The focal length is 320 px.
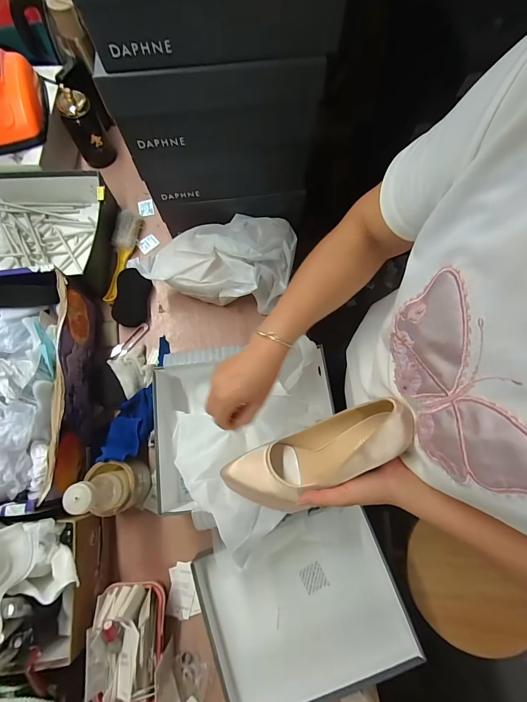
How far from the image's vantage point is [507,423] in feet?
0.757

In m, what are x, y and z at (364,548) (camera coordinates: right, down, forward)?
(0.175, 0.345, 0.557)

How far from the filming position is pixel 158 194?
60.5 cm

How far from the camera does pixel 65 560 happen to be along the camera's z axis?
456 millimetres

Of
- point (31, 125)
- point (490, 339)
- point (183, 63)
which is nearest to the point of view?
point (490, 339)

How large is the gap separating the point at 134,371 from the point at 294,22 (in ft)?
1.874

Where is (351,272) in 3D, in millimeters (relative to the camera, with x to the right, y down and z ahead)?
(108, -97, 400)

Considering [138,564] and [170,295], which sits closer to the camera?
[138,564]

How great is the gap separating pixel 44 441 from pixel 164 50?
1.858ft

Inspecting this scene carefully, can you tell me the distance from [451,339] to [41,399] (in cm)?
55.8

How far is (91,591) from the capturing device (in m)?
0.498

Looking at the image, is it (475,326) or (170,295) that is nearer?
(475,326)

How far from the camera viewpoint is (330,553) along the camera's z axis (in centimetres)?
56.1

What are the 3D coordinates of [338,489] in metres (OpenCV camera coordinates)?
(0.088, 0.163, 0.379)

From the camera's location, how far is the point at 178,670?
0.504m

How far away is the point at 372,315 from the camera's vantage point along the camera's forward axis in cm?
48.1

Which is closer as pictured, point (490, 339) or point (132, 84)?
point (490, 339)

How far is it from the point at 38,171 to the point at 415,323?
0.806m

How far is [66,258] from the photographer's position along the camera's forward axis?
723 millimetres

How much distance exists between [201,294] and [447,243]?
47.2cm

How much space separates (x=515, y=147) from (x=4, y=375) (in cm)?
67.1

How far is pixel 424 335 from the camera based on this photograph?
274mm

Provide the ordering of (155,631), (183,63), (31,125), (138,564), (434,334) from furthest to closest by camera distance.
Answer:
(31,125) > (138,564) > (155,631) > (183,63) > (434,334)
